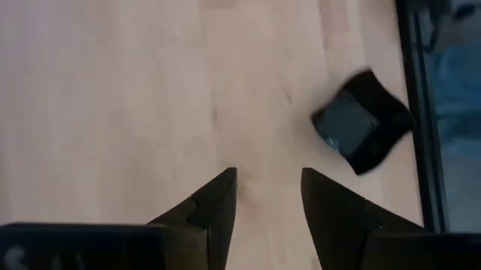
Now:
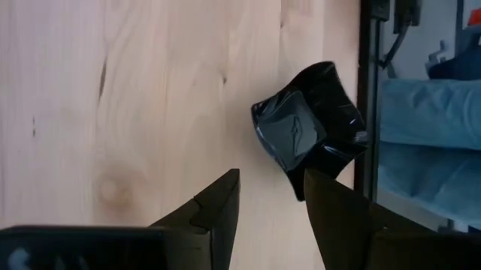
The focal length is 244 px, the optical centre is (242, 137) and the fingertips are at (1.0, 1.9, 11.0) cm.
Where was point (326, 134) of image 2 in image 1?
[378, 121]
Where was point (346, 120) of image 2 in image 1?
[388, 109]
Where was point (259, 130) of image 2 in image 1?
[319, 131]
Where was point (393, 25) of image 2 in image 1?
[429, 16]
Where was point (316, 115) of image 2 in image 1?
[367, 109]
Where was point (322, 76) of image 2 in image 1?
[362, 81]
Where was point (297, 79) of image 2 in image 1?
[341, 88]
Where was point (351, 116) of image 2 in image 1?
[393, 105]
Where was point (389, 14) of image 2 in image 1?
[424, 7]
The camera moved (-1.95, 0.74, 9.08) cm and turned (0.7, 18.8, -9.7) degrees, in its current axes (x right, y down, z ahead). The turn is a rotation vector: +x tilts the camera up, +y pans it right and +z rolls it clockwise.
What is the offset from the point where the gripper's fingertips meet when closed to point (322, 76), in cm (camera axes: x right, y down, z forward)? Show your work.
Same point in image 1: (362, 81)
Lens distortion: small
Corrected for the turn = (362, 81) rotated by (-0.7, -18.8, 9.7) degrees = (280, 102)
Parallax in x = 280 - 322 = -42 px
Pixels from centre = 280 - 242 = 38 px
Depth = (focal length * move right - pixels from centre * move ahead) / parallax = (244 * (-1.95) - 38 * 9.08) / (-42) = (-475.8 - 345.04) / (-42) = -820.84 / (-42) = 19.5 cm
Right of the camera = (x - centre x) * depth / focal length = (322 - 242) * 19.5 / 244 = 6.4 cm
Down from the camera = (y - centre y) * depth / focal length = (76 - 137) * 19.5 / 244 = -4.9 cm
Offset = (right, down, depth) - fingertips = (6.4, -4.9, 19.5) - (1.0, 1.9, 11.0) = (5.4, -6.8, 8.5) cm
Between the fingers? no
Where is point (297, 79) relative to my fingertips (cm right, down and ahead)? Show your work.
Same point in image 1: (341, 88)
Lens distortion: small
Corrected for the turn = (341, 88) rotated by (-0.7, -18.8, 9.7) degrees = (262, 104)
Parallax in x = 262 - 297 = -35 px
Pixels from centre = 262 - 242 = 20 px
Depth = (focal length * move right - pixels from centre * move ahead) / parallax = (244 * (-1.95) - 20 * 9.08) / (-35) = (-475.8 - 181.6) / (-35) = -657.4 / (-35) = 18.8 cm
Right of the camera = (x - centre x) * depth / focal length = (297 - 242) * 18.8 / 244 = 4.2 cm
Down from the camera = (y - centre y) * depth / focal length = (79 - 137) * 18.8 / 244 = -4.5 cm
Offset = (right, down, depth) - fingertips = (4.2, -4.5, 18.8) - (1.0, 1.9, 11.0) = (3.2, -6.4, 7.8) cm
Between the fingers? no
